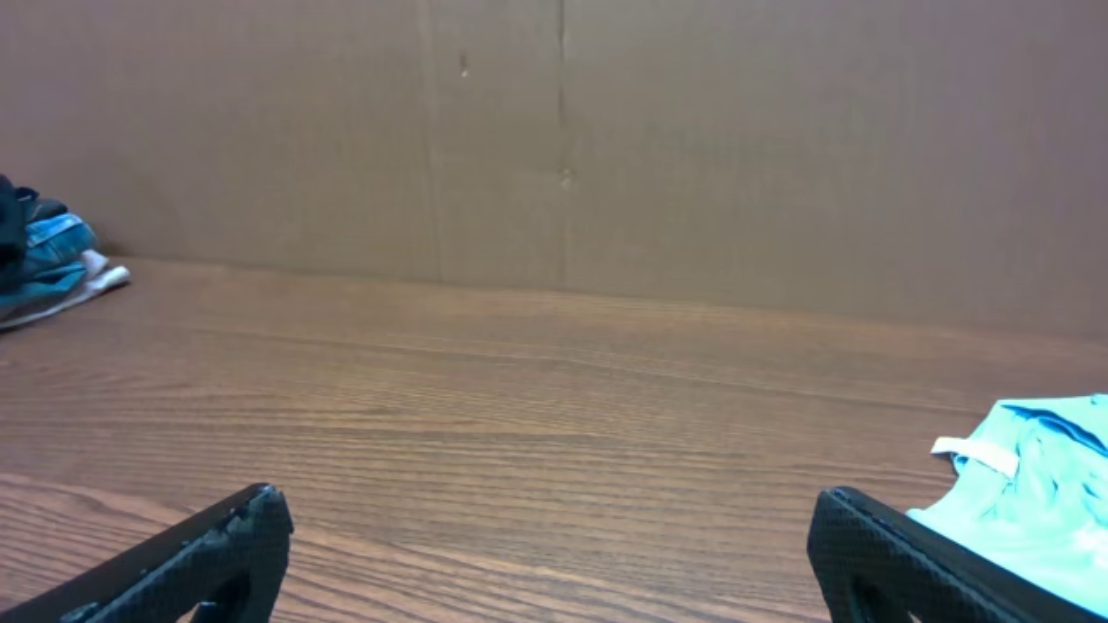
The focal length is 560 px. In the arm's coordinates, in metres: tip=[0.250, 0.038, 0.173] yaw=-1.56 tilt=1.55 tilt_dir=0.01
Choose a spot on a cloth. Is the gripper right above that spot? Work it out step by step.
Cloth: at (1029, 520)
Going straight down, the gripper lands: below the image
Error right in the image ≈ 0.283 m
Error up in the image ≈ 0.173 m
Image right, in the arm's axes = (cos(yaw), sin(yaw)) = (cos(-1.56), sin(-1.56)) = (0.011, -1.000)
Image up, in the arm's axes = (-sin(yaw), cos(yaw)) = (1.000, 0.011)
Move = error right · image right + error up · image up = 0.283 · (0.011, -1.000) + 0.173 · (1.000, 0.011) = (0.176, -0.281) m
Goal = tip + move = (0.250, 0.038) + (0.176, -0.281) = (0.426, -0.243) m
Length of the move = √(0.176² + (-0.281)²) = 0.332 m
Lined up (within 0.02 m)? 0.332 ≥ 0.02, so no
